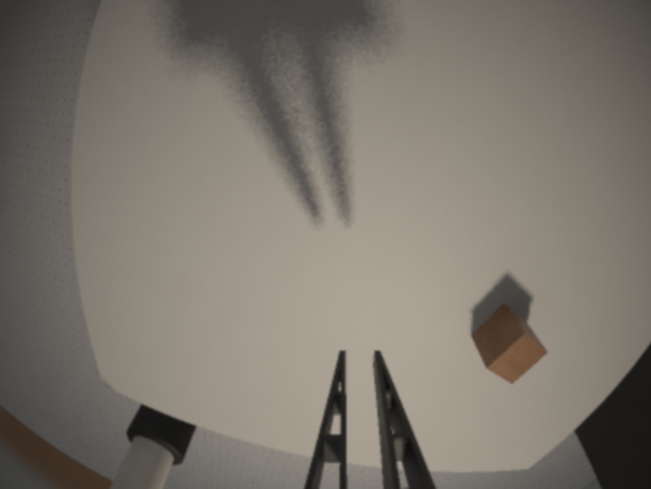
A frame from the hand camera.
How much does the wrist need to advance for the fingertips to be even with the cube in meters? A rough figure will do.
I'd say 0.03 m.
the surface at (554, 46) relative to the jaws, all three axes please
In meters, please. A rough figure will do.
I'd say 0.13 m to the right, 0.18 m up and 0.06 m forward.
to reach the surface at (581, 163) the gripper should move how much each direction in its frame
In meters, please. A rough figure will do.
To get to the surface at (581, 163): 0.16 m to the right, 0.10 m up and 0.06 m forward.
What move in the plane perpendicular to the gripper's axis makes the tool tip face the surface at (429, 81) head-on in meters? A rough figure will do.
Adjust 0.04 m to the right and 0.14 m up.
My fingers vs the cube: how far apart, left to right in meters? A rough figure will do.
0.11 m to the right or so.
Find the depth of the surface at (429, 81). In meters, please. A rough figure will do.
Around 0.14 m.
